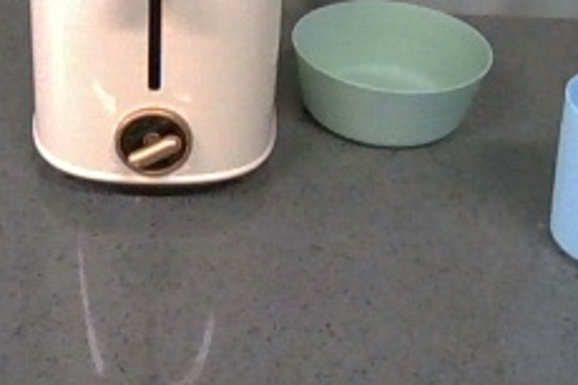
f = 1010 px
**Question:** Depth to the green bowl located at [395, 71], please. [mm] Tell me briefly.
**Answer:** The green bowl located at [395, 71] has a depth from the camera of 650 millimetres.

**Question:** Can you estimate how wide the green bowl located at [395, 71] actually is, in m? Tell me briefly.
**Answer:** Width-wise, the green bowl located at [395, 71] comes in at 0.115 metres.

